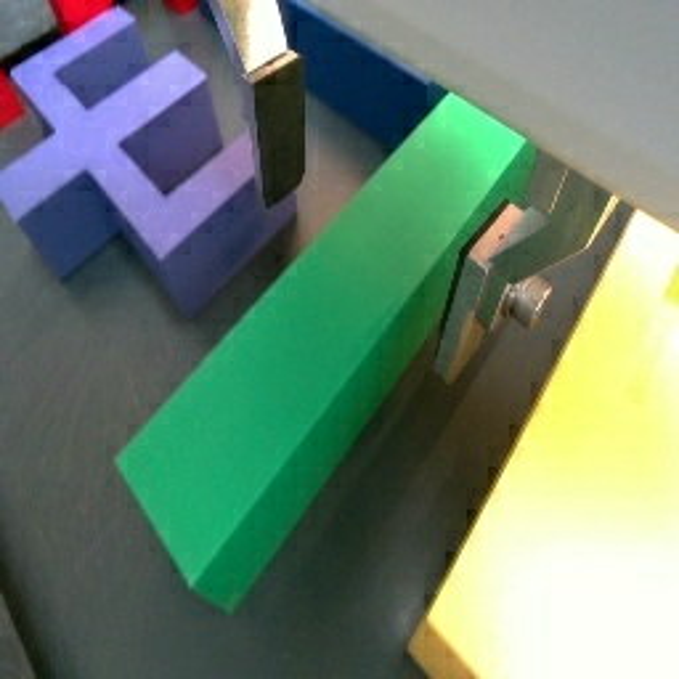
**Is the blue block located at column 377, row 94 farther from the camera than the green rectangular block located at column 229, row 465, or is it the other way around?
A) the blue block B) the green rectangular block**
A) the blue block

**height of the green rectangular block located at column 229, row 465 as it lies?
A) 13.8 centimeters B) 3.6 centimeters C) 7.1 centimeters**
B) 3.6 centimeters

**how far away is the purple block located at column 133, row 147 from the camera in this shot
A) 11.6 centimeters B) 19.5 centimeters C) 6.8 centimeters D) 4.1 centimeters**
B) 19.5 centimeters

